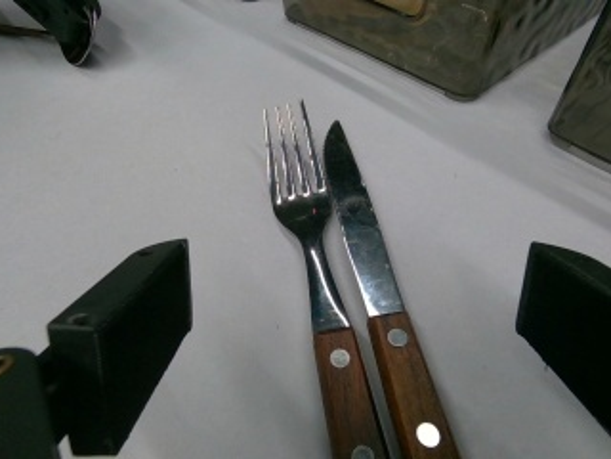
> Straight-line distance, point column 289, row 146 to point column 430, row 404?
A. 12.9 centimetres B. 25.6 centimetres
A.
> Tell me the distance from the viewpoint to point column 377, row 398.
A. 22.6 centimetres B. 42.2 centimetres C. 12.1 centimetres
C.
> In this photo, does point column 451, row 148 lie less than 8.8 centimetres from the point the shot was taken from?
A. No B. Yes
A.
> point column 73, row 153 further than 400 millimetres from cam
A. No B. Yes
A.
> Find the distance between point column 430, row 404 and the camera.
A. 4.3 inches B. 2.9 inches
A.
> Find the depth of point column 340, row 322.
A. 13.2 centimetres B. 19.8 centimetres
A.
